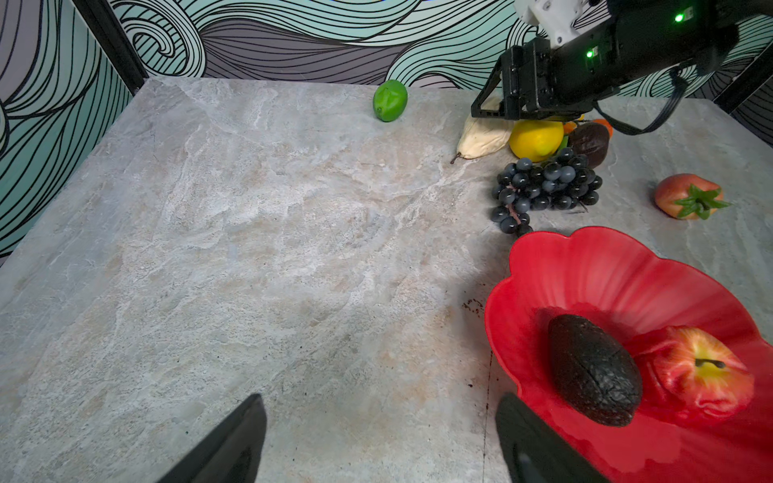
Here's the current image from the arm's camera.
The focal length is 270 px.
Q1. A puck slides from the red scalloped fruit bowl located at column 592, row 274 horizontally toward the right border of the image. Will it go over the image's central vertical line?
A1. no

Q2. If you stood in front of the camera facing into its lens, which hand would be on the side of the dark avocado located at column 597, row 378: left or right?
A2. left

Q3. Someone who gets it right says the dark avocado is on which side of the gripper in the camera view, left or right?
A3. right

